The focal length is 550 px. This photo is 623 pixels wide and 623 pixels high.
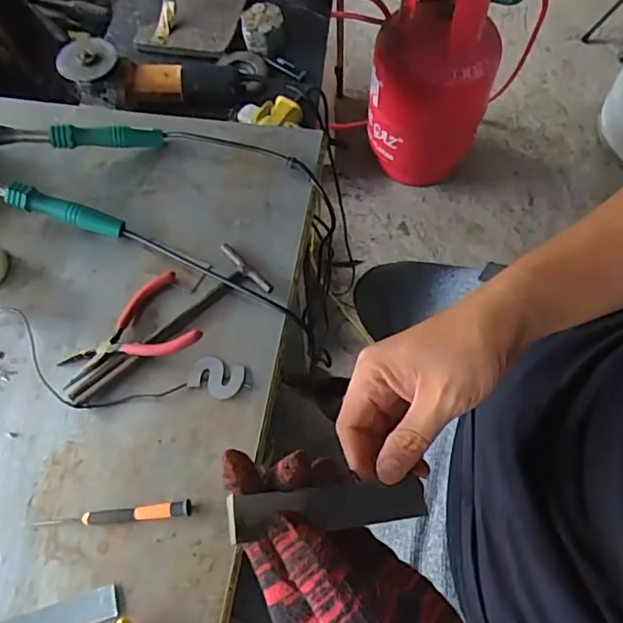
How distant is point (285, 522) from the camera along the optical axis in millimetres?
294

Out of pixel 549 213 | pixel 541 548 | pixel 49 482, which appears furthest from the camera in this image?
pixel 549 213

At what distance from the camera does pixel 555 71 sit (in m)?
1.768

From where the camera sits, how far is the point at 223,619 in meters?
0.464

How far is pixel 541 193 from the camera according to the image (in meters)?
1.564

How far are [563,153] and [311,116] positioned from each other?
1.004 metres

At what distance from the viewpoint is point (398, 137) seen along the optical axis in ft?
4.501

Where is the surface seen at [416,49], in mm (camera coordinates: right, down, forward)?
(237, -588, 1237)

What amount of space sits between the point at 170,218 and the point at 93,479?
0.961 feet

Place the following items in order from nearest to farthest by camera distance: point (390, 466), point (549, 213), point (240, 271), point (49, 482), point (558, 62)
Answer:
1. point (390, 466)
2. point (49, 482)
3. point (240, 271)
4. point (549, 213)
5. point (558, 62)

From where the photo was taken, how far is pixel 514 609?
0.404m

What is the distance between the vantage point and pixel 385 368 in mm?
342

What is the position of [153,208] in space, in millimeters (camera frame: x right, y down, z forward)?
(-184, -119, 639)

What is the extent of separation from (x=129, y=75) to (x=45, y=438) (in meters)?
0.609

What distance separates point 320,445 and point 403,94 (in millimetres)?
829

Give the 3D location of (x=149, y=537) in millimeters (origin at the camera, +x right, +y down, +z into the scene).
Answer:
(-144, 201, 489)

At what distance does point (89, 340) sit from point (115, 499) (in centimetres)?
17.0

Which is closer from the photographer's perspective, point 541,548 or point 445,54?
point 541,548

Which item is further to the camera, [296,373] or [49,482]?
[296,373]

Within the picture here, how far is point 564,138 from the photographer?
164.4 centimetres

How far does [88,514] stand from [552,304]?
423 millimetres

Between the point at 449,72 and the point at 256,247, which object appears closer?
the point at 256,247

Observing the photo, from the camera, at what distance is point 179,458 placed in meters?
0.517
